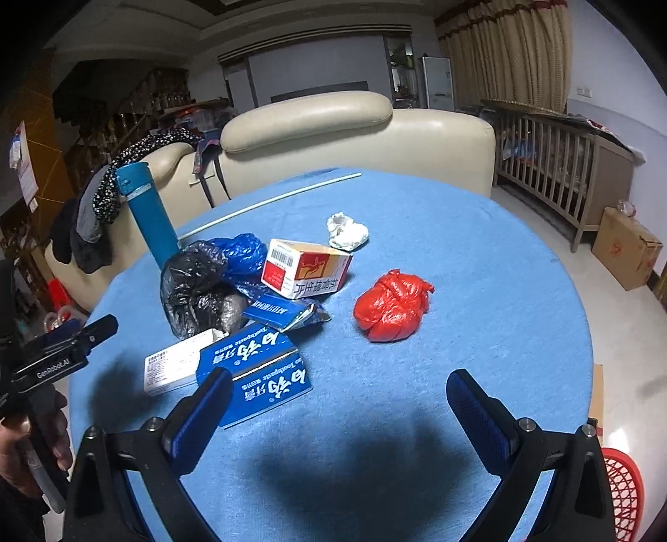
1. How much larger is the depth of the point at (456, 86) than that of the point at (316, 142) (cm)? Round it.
approx. 199 cm
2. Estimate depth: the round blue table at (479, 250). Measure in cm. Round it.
approx. 32 cm
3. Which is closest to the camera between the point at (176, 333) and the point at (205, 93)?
the point at (176, 333)
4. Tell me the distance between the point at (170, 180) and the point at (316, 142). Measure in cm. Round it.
approx. 53 cm
